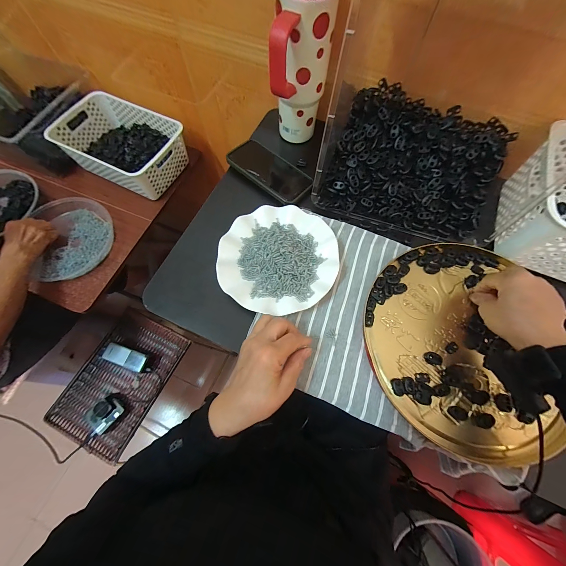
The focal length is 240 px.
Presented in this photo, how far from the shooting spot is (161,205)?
0.698m

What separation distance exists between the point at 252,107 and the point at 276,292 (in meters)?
0.483

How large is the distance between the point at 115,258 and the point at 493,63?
2.779ft

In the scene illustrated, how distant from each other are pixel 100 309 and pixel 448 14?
1.384 m

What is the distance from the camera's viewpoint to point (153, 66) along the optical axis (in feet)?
1.939

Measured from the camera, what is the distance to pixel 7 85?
926 mm

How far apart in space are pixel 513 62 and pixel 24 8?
109.4 cm

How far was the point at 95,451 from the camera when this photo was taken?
2.179 ft

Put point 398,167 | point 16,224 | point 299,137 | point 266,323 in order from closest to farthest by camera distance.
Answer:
point 266,323 < point 398,167 < point 299,137 < point 16,224

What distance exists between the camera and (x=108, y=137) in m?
0.704

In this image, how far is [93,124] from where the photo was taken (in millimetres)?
725

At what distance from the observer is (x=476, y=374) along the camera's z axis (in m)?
0.334

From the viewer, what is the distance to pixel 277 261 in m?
0.371

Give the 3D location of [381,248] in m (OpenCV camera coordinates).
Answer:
(0.165, -0.058, 0.406)

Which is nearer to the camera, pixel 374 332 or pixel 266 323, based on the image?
pixel 266 323

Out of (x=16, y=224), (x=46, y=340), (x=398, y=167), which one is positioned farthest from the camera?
(x=46, y=340)

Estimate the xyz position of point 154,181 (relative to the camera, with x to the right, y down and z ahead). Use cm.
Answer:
(-34.3, -27.1, 64.4)

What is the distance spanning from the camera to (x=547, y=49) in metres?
0.329

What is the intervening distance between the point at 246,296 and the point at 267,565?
0.360 meters

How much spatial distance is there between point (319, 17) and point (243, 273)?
0.356 m

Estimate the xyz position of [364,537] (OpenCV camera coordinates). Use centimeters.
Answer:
(12.1, 37.7, 35.8)

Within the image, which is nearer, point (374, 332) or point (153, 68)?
point (374, 332)
